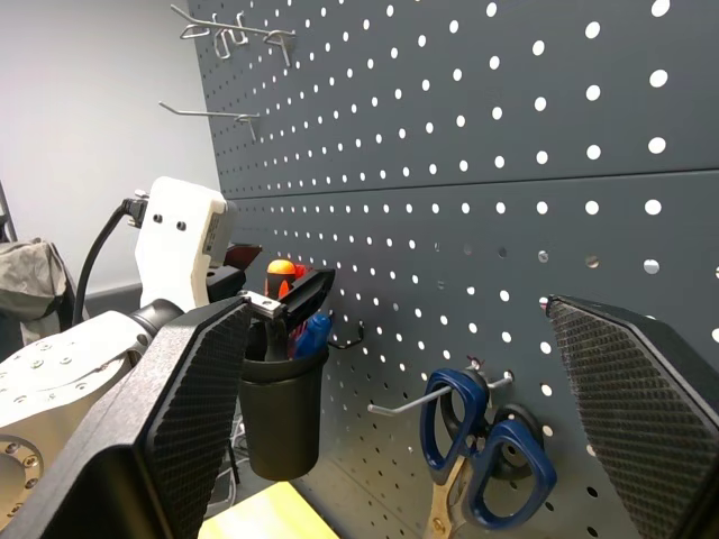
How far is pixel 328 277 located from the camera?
1.090 ft

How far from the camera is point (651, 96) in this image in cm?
16.1

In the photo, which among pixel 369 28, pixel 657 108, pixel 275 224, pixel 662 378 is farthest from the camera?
pixel 275 224

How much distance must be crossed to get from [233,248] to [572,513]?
0.256 meters

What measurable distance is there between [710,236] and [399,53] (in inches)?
7.44

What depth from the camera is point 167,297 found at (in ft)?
0.817

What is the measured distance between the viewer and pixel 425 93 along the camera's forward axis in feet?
0.829

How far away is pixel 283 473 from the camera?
1.187 feet

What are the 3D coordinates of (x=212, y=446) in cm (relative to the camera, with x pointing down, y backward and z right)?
(3.2, -7.9, -2.5)

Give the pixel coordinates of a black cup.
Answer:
(282,410)

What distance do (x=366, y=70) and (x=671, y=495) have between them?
0.284 m

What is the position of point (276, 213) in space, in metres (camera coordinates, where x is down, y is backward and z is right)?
(-0.058, -0.466, -0.081)

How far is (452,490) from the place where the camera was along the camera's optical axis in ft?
0.909

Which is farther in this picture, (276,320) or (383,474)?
(383,474)

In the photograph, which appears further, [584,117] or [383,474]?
[383,474]

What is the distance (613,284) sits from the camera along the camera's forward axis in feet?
0.608

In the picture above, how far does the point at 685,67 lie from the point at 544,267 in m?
0.094

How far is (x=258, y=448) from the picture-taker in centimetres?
35.7
